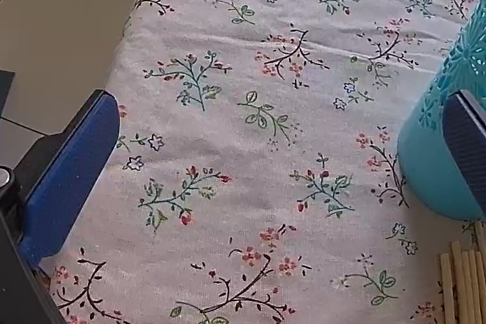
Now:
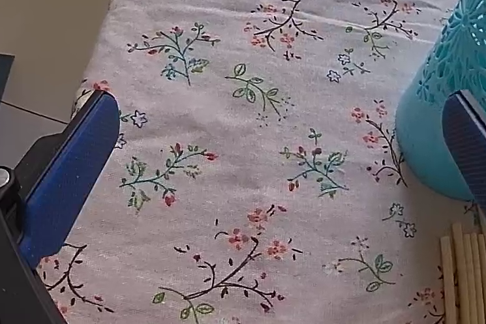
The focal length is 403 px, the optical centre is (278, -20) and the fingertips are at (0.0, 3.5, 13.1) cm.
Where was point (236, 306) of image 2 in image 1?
[249, 319]
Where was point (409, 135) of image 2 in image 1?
[411, 159]
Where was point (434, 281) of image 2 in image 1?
[435, 295]
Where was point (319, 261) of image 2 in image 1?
[327, 276]
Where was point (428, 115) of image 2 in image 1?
[430, 141]
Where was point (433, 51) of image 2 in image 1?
[435, 81]
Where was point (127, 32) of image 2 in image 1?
[143, 59]
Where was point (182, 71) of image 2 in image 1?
[196, 97]
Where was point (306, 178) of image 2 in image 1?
[314, 200]
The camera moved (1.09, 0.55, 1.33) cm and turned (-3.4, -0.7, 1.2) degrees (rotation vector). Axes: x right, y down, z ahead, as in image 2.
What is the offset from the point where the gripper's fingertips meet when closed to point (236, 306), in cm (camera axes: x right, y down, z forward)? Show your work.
Match in image 1: (249, 319)
Lens distortion: too large to triangulate
Depth ≈ 14.2 cm
Right of the camera ≈ -2.0 cm
Down from the camera ≈ 15.3 cm
Offset = (right, down, depth) - fingertips = (-2.0, 15.3, 14.2) - (0.0, 3.5, 13.1) = (-2.0, 11.8, 1.1) cm
Is that point where the fingertips would close? no
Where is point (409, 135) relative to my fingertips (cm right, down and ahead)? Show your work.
Match in image 1: (411, 159)
Lens distortion: too large to triangulate
Depth ≈ 21.9 cm
Right of the camera ≈ 7.8 cm
Down from the camera ≈ 9.2 cm
Offset = (right, down, depth) - fingertips = (7.8, 9.2, 21.9) - (0.0, 3.5, 13.1) = (7.8, 5.7, 8.8) cm
Is that point where the fingertips would close? no
